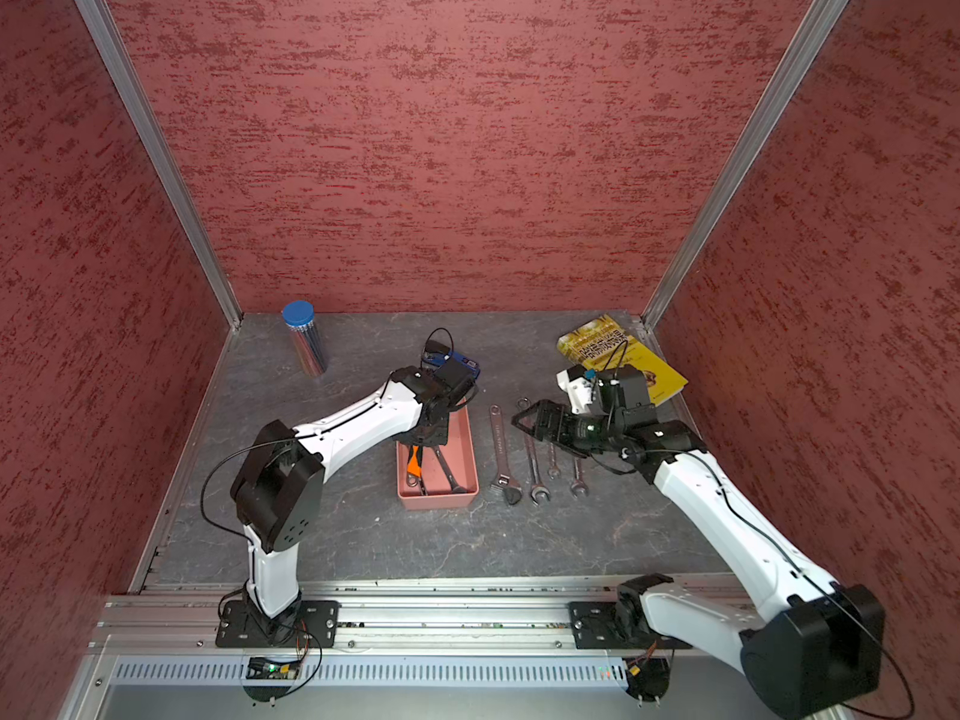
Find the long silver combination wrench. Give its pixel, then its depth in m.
(504, 477), 0.927 m
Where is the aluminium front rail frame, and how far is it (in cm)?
(469, 652), 73.5 cm
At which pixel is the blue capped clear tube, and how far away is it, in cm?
(298, 315), 95.4 cm
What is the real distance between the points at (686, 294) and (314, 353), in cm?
95.4
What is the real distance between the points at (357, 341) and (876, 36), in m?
1.102
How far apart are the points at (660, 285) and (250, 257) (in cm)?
109.3
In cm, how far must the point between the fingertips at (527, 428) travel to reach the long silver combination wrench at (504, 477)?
18.1
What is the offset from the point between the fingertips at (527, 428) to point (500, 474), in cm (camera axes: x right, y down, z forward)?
-2.6, 12.1, 13.2
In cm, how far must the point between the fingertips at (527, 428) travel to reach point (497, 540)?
24.0
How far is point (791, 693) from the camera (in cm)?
40.4
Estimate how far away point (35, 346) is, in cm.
63.0
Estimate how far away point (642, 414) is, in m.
0.616
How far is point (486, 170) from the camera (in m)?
0.933
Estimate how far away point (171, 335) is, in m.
0.967
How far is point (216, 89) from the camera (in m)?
0.815
